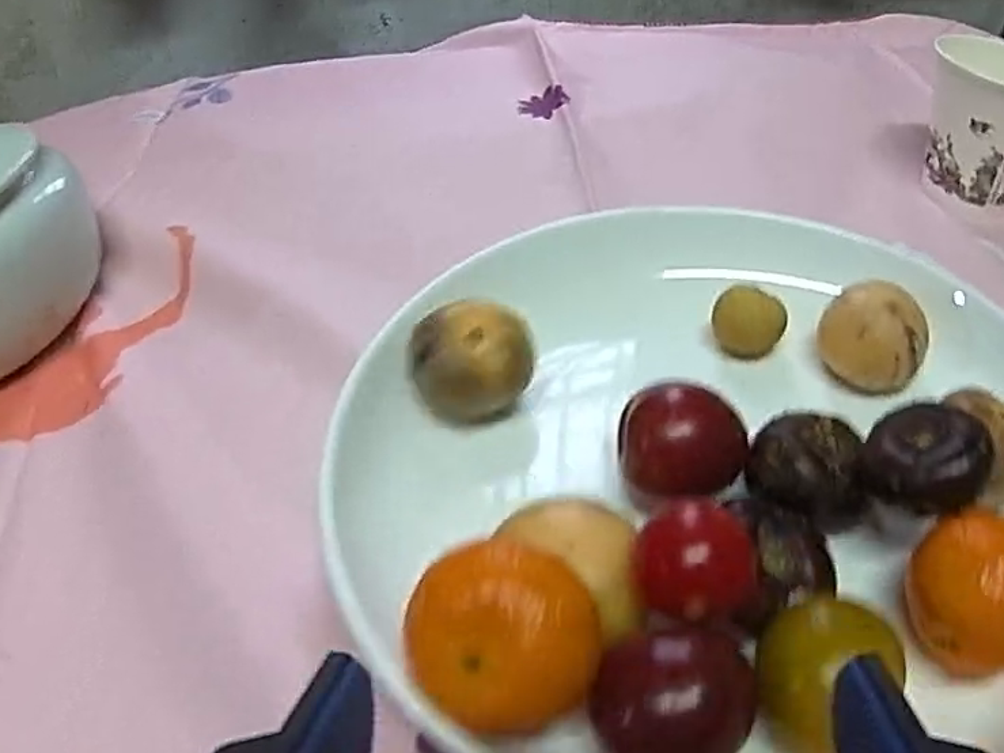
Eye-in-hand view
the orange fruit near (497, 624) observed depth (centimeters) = 17.5
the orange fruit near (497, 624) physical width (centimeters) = 4.3
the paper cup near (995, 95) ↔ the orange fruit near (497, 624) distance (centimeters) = 34.0
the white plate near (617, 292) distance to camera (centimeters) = 32.0
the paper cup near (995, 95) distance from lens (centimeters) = 34.3
